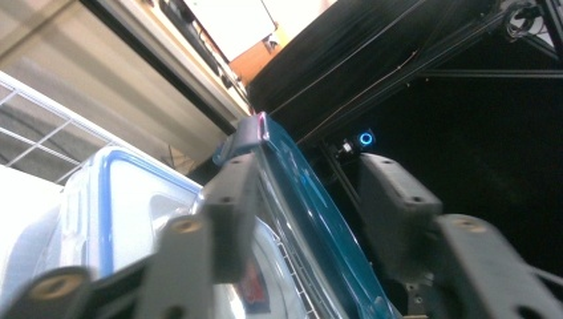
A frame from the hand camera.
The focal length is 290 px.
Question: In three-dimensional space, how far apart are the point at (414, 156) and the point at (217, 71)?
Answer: 1.10 m

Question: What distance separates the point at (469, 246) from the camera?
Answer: 0.06 m

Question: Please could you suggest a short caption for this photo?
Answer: Gripper near a shiny teal object

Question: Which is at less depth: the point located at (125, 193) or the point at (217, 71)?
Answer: the point located at (125, 193)

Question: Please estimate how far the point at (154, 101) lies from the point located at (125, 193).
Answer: 1.50 m

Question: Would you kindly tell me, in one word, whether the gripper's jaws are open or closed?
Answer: Open

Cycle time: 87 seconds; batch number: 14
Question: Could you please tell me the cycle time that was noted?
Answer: 87 seconds

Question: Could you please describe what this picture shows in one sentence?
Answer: A tilted close-up from behind a dark gripper shows a glossy teal-blue object beside clear plastic containers and a white wire rack, with a dark area and a glowing blue ring in the background.

